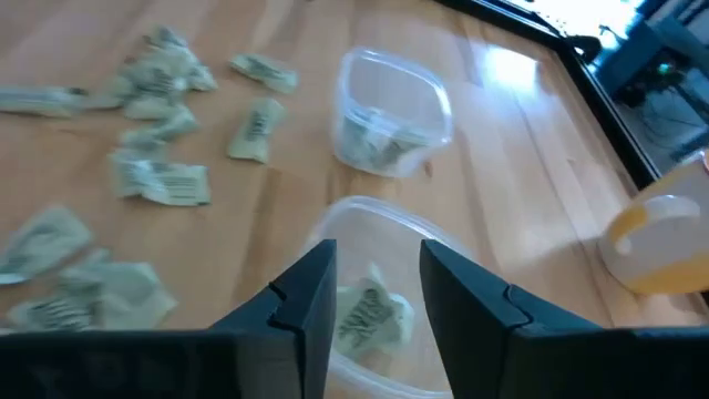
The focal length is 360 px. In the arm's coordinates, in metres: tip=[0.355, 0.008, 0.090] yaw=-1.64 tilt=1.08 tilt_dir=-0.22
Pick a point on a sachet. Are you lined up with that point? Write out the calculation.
Sachet: at (366, 314)
Where the gripper would land, going straight down: (316, 357)
Gap right in the picture ≈ 0.022 m
Gap up in the picture ≈ 0.019 m
Picture right, in the arm's axes = (cos(yaw), sin(yaw)) = (cos(-1.64), sin(-1.64)) = (-0.069, -0.998)
Picture up, in the arm's axes = (-sin(yaw), cos(yaw)) = (0.998, -0.069)
Move = gap right × picture right + gap up × picture up = 0.022 × (-0.069, -0.998) + 0.019 × (0.998, -0.069) = (0.017, -0.023) m
Goal = tip + move = (0.355, 0.008) + (0.017, -0.023) = (0.372, -0.015) m
Length of the move = √(0.017² + (-0.023)²) = 0.029 m
Lined up (within 0.02 m)? 0.029 ≥ 0.02, so no
